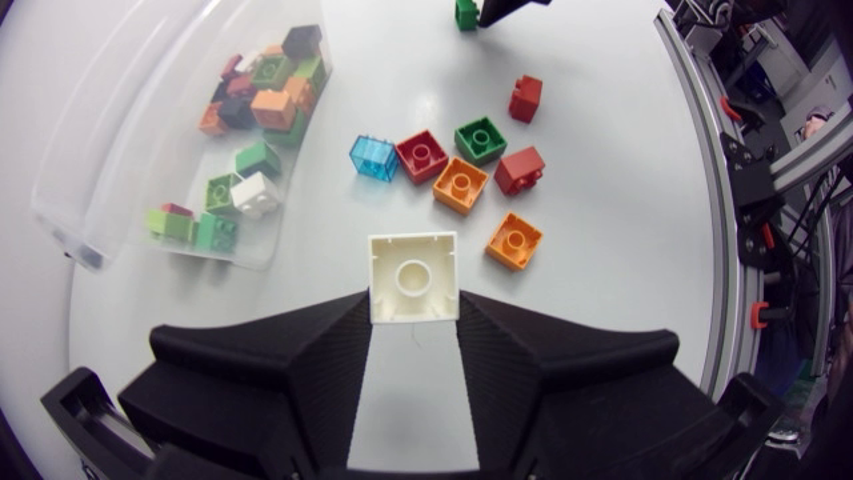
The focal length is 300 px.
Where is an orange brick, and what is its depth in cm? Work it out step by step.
Location: (457, 187)
Edges: (441, 174), (478, 196)
Span in the image = sqrt((478 - 441)**2 + (196 - 174)**2) = 43 px
Actual span ~ 3.4 cm
Distance from the camera = focal length * actual span / span in the image = 300 * 3.4 / 43 = 23.7 cm
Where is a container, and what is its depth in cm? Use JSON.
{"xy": [188, 40], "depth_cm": 21.3}
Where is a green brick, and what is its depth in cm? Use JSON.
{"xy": [481, 144], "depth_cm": 23.2}
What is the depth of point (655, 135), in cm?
25.2
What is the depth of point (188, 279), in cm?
23.3
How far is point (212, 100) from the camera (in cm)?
12.5
